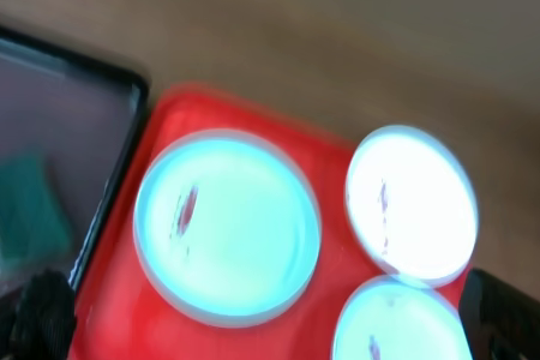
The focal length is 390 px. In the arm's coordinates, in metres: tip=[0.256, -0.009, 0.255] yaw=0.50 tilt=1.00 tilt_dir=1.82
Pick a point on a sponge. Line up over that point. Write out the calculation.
Sponge: pixel (30, 227)
Spot straight below the gripper: (147, 337)
Offset right in the picture ~ -0.101 m
Offset up in the picture ~ 0.072 m
Picture right, in the arm's axes = (cos(yaw), sin(yaw)) = (cos(0.50), sin(0.50)) = (0.878, 0.479)
Picture up, in the arm's axes = (-sin(yaw), cos(yaw)) = (-0.479, 0.878)
Move = offset right * picture right + offset up * picture up = -0.101 * (0.878, 0.479) + 0.072 * (-0.479, 0.878) = (-0.123, 0.015) m
New position = tip + move = (0.256, -0.009) + (-0.123, 0.015) = (0.133, 0.006) m
Distance to move = sqrt((-0.123)**2 + 0.015**2) = 0.124 m
Lined up before moving (within 0.02 m)? 0.124 >= 0.02, so no
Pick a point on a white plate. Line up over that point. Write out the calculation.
White plate: pixel (227, 215)
Spot straight below the gripper: (147, 337)
Offset right in the picture ~ 0.060 m
Offset up in the picture ~ 0.113 m
Picture right, in the arm's axes = (cos(yaw), sin(yaw)) = (cos(0.50), sin(0.50)) = (0.878, 0.479)
Picture up, in the arm's axes = (-sin(yaw), cos(yaw)) = (-0.479, 0.878)
Move = offset right * picture right + offset up * picture up = 0.060 * (0.878, 0.479) + 0.113 * (-0.479, 0.878) = (-0.001, 0.128) m
New position = tip + move = (0.256, -0.009) + (-0.001, 0.128) = (0.255, 0.119) m
Distance to move = sqrt((-0.001)**2 + 0.128**2) = 0.128 m
Lined up before moving (within 0.02 m)? 0.128 >= 0.02, so no
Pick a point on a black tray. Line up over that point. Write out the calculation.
Black tray: pixel (22, 71)
Spot straight below the gripper: (147, 337)
Offset right in the picture ~ -0.154 m
Offset up in the picture ~ 0.231 m
Picture right, in the arm's axes = (cos(yaw), sin(yaw)) = (cos(0.50), sin(0.50)) = (0.878, 0.479)
Picture up, in the arm's axes = (-sin(yaw), cos(yaw)) = (-0.479, 0.878)
Move = offset right * picture right + offset up * picture up = -0.154 * (0.878, 0.479) + 0.231 * (-0.479, 0.878) = (-0.246, 0.129) m
New position = tip + move = (0.256, -0.009) + (-0.246, 0.129) = (0.010, 0.120) m
Distance to move = sqrt((-0.246)**2 + 0.129**2) = 0.278 m
Lined up before moving (within 0.02 m)? 0.278 >= 0.02, so no
